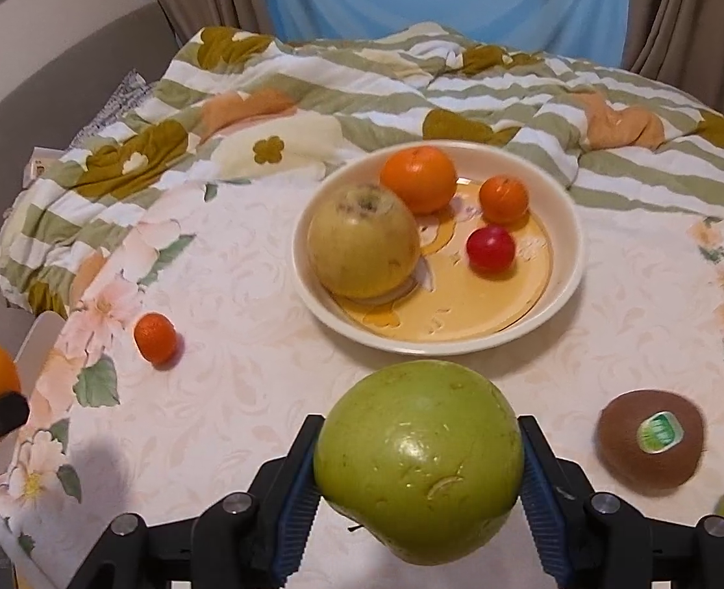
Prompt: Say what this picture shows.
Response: A black gripper is holding a green fruit above a floral cloth, with a cream dish of fruit just beyond it.

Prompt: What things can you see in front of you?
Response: I can see a green fruit in my gripper, a plate of fruit, a small orange fruit, a brown fruit with a sticker, a floral cloth and a striped quilt.

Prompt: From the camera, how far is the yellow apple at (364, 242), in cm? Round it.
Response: 22 cm

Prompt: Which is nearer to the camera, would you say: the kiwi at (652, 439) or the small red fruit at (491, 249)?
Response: the kiwi

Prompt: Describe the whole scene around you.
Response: My gripper holds a green fruit over a pale cloth printed with flowers, and a cream dish ahead holds a yellowish fruit, two orange fruits and a small red one. More fruit lies loose on the cloth, including a small orange one on the left and a brown one with a green and white sticker on the right. Behind the dish is a rumpled green and white striped quilt, with something blue hanging between brown curtains at the back.

